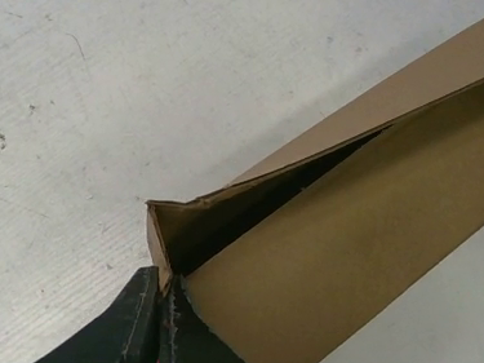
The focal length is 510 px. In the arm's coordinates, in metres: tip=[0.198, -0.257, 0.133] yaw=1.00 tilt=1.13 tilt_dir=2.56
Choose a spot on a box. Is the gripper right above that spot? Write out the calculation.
Box: at (300, 251)
Spot straight below the gripper: (162, 312)
Offset right in the picture ≈ 0.047 m
Offset up in the picture ≈ 0.015 m
Picture right, in the arm's axes = (cos(yaw), sin(yaw)) = (cos(1.00), sin(1.00)) = (0.540, 0.841)
Picture up, in the arm's axes = (-sin(yaw), cos(yaw)) = (-0.841, 0.540)
Move = offset right × picture right + offset up × picture up = 0.047 × (0.540, 0.841) + 0.015 × (-0.841, 0.540) = (0.013, 0.048) m
Target = tip + move = (0.198, -0.257) + (0.013, 0.048) = (0.211, -0.209) m
Distance to move = √(0.013² + 0.048²) = 0.050 m
Lined up (within 0.02 m)? 0.050 ≥ 0.02, so no
